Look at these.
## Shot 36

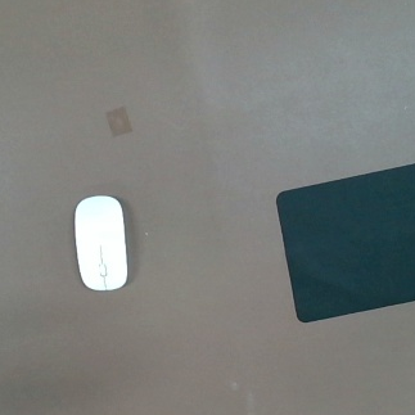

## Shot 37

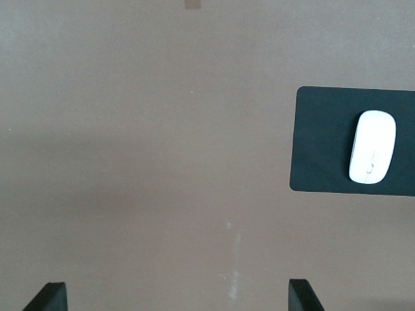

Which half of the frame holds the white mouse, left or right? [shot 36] Left.
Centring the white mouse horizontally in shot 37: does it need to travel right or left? Left.
